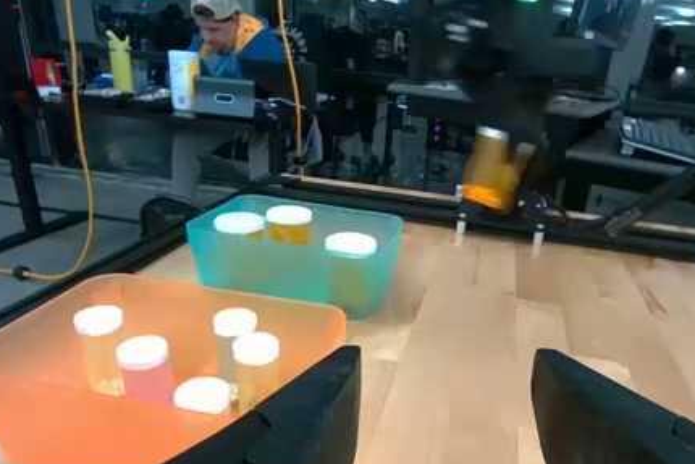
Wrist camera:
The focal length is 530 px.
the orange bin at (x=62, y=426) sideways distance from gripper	left: 0.184 m
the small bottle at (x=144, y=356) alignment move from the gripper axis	left: 0.155 m / down: 0.083 m
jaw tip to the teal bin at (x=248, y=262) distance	0.394 m
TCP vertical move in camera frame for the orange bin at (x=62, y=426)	down
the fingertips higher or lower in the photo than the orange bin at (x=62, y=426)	higher
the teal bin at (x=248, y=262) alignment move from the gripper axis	left: 0.151 m / down: 0.088 m
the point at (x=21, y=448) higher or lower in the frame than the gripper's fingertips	lower
